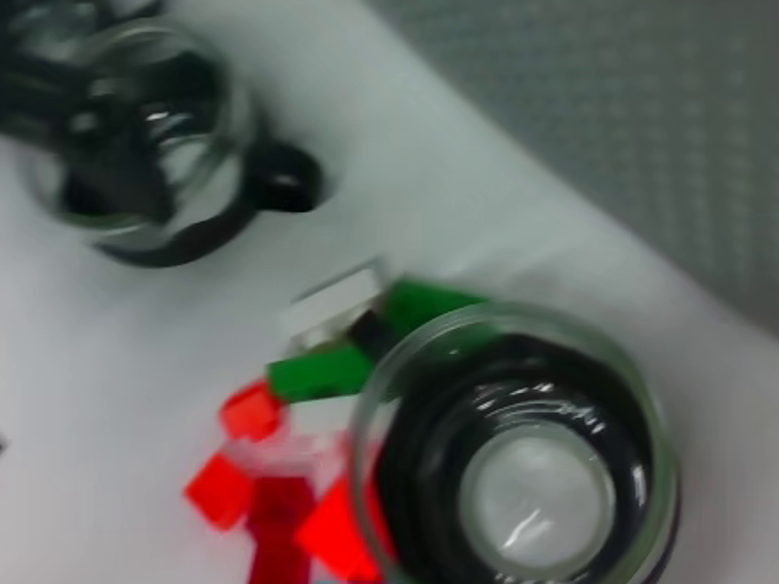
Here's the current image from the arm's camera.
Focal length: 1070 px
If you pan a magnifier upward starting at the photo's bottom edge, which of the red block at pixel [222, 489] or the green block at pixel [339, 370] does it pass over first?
the red block
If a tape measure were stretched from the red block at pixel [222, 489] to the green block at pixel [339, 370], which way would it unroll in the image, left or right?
right
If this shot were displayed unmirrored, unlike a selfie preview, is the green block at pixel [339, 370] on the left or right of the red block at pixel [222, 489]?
right
